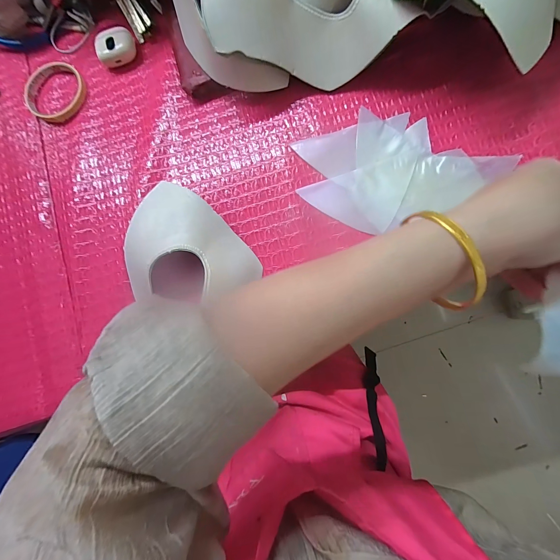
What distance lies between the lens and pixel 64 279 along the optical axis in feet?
1.17

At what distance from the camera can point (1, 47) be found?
16.24 inches

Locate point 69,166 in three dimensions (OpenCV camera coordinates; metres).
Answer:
(-0.289, -0.156, 0.378)

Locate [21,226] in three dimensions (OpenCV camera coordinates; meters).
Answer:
(-0.352, -0.073, 0.374)

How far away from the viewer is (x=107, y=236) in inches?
14.10

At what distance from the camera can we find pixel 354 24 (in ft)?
0.99

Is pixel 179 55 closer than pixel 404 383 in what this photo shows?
Yes

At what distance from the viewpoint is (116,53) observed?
0.37 m

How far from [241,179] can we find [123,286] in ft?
0.66

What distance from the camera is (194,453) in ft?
0.37

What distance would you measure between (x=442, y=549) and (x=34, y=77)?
69.6 cm

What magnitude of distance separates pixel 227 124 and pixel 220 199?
102 mm

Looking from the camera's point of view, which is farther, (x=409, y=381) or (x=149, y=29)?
(x=409, y=381)

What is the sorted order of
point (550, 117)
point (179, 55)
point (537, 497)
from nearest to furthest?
point (550, 117)
point (179, 55)
point (537, 497)

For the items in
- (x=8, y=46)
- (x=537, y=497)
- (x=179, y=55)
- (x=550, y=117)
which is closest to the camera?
(x=550, y=117)

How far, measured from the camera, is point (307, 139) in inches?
13.39

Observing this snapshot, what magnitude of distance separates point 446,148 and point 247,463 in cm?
41.8

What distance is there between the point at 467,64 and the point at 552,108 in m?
0.11

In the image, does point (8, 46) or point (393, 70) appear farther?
point (8, 46)

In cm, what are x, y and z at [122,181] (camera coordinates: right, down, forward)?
(-20.9, -13.1, 36.5)

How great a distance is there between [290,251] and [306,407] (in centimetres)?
21.9

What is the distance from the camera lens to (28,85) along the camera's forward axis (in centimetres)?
39.4

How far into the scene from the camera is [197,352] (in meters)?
0.11
